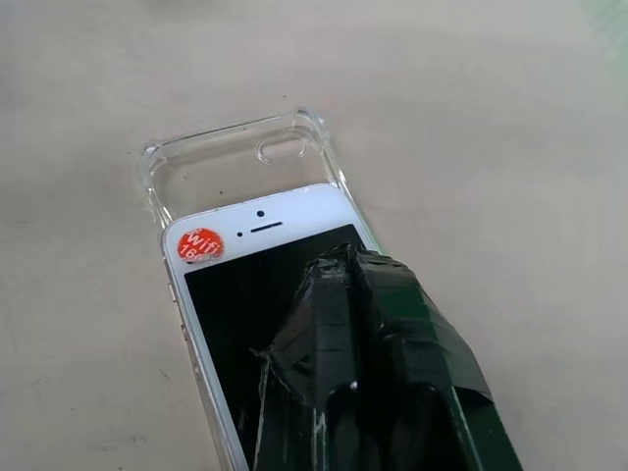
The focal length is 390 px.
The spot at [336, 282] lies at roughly 75 mm from the camera.
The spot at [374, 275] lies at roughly 74 mm from the camera.
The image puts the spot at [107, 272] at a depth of 115 mm.
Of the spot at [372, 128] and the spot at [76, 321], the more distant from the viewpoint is the spot at [372, 128].
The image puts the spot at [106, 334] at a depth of 109 mm.
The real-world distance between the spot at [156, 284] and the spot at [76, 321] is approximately 24 mm.
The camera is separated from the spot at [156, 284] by 116 mm.
